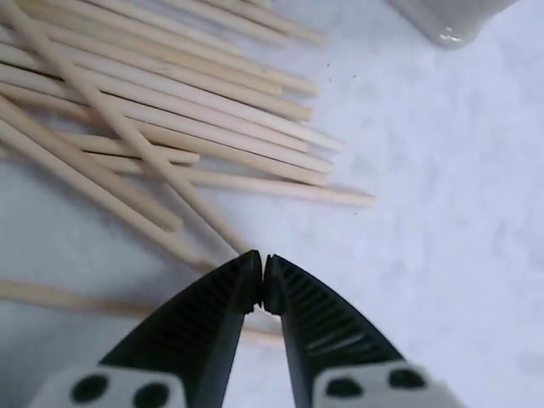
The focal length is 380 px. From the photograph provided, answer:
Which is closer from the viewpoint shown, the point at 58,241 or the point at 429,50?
the point at 58,241

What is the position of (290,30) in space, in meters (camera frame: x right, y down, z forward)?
(0.004, -0.071, 0.156)

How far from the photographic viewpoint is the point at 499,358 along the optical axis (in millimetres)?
175

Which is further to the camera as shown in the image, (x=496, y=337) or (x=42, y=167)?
(x=496, y=337)

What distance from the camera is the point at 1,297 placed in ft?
0.388

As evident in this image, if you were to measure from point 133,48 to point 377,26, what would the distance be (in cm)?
10.4

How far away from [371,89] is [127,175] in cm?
10.7

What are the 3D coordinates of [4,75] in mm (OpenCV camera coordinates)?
(-87, -40, 120)

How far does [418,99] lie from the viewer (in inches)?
6.79

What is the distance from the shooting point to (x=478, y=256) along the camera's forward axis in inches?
6.92

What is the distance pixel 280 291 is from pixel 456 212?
0.335ft

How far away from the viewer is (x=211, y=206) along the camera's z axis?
0.458 ft

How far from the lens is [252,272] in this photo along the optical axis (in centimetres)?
12.2

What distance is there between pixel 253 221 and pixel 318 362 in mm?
71

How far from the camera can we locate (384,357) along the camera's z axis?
85mm

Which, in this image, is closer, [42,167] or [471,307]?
[42,167]

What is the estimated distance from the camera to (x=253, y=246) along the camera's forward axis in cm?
14.6

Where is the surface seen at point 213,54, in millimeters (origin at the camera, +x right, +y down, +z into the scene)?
(-25, -56, 144)

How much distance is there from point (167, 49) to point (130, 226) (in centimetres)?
6.5

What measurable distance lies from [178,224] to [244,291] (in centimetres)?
3.5

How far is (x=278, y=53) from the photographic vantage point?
0.511ft
